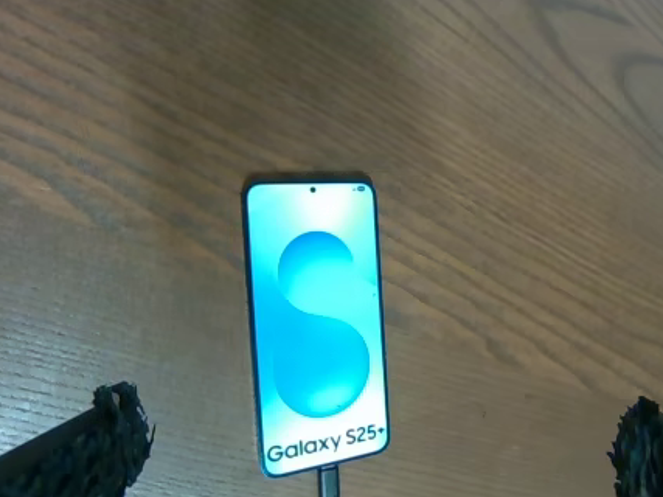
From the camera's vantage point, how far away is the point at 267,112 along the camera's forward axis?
0.911ft

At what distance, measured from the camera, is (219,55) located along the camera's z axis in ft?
0.885

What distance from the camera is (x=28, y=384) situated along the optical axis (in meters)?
0.238

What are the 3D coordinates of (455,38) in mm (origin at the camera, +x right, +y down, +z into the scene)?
(80, -136, 321)

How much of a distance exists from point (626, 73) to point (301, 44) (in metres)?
0.264

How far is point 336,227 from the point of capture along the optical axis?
28.0 cm

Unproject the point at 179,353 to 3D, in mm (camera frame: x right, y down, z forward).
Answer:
(-76, 53, 260)

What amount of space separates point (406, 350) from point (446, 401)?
45 mm

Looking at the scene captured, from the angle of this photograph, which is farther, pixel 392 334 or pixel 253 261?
pixel 392 334

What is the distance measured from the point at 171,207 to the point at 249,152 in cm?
4.9

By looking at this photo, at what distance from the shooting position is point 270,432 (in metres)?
0.267

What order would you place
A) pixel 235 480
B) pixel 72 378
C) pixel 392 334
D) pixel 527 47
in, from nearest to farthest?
1. pixel 72 378
2. pixel 235 480
3. pixel 392 334
4. pixel 527 47

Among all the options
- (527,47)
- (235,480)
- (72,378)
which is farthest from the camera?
(527,47)

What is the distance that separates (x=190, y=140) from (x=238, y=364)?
0.386 feet

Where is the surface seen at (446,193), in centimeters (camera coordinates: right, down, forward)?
(7.3, -3.5, 31.6)

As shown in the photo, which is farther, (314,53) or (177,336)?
(314,53)

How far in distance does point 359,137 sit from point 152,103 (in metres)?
0.111

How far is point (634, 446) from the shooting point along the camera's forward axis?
0.285 ft

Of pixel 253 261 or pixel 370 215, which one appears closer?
pixel 253 261

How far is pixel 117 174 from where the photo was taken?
0.828ft

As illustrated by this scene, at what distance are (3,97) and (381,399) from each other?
237 millimetres

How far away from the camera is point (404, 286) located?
0.305m

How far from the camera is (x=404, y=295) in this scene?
30.5 cm
